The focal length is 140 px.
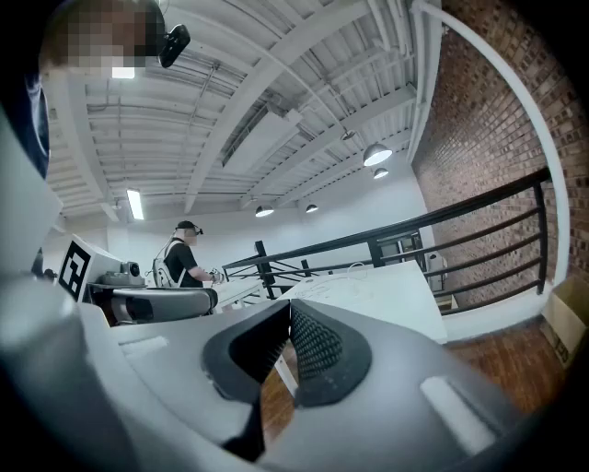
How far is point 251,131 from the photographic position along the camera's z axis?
1.586 meters

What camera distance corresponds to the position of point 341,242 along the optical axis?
3.543 ft

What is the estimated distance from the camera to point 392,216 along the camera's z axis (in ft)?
14.239

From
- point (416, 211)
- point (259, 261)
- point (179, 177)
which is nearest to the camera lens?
point (259, 261)

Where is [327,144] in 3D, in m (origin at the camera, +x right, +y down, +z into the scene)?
(0.665, -1.721, 2.417)

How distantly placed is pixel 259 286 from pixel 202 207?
11.643 ft

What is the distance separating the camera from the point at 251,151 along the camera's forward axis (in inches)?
79.10

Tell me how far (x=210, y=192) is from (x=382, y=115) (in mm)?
4232

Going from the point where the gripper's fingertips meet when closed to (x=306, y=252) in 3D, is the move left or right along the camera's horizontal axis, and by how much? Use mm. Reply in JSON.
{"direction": "right", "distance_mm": 139}

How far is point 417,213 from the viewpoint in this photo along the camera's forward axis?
380.6 centimetres

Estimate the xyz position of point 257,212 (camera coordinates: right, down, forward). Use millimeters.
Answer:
(-962, -526, 3621)

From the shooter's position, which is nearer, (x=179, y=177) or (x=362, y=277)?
(x=362, y=277)

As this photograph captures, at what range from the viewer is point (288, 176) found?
4033 mm

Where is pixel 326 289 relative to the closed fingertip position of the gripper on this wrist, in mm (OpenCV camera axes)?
(196, 278, 644)

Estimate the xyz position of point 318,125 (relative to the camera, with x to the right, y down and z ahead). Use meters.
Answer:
(0.482, -1.998, 2.217)

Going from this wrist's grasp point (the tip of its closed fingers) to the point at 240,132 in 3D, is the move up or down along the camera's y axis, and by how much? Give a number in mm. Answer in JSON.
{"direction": "up", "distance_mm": 1608}

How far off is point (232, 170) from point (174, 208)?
93.47 inches

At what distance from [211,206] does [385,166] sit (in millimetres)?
6087

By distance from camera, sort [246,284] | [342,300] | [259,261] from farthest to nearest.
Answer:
[259,261]
[246,284]
[342,300]

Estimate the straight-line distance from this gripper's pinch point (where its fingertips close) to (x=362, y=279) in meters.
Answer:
0.755

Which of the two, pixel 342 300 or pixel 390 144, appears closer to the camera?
pixel 342 300

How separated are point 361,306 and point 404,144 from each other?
5386 mm

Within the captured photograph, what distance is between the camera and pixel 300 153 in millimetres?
2827

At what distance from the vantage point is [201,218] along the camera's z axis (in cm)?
368.1

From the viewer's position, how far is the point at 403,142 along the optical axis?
2788 mm

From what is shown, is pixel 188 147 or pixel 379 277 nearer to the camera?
pixel 379 277

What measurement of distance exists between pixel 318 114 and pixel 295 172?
2.060 metres
